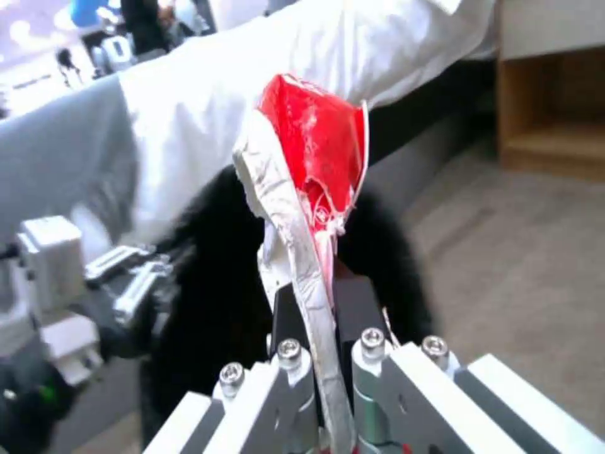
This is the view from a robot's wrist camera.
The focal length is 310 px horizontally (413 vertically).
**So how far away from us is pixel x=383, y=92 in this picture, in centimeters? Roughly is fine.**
~80 cm

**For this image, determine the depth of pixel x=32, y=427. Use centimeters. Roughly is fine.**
~22 cm

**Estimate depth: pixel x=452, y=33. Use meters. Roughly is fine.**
~0.85 m

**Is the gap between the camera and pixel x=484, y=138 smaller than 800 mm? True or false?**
False

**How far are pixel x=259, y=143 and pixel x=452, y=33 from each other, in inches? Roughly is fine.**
~37 in

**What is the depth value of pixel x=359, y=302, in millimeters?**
~97 mm

